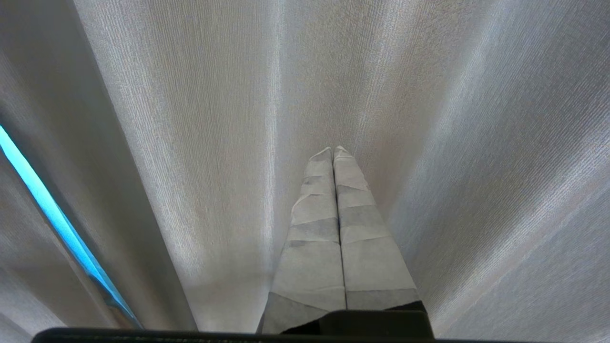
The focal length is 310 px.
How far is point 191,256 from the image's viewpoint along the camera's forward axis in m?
0.449

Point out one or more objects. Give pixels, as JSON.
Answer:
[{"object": "narrow bright blue slit", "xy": [52, 214]}]

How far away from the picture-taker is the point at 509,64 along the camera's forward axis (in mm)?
264

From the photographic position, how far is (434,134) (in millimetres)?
313
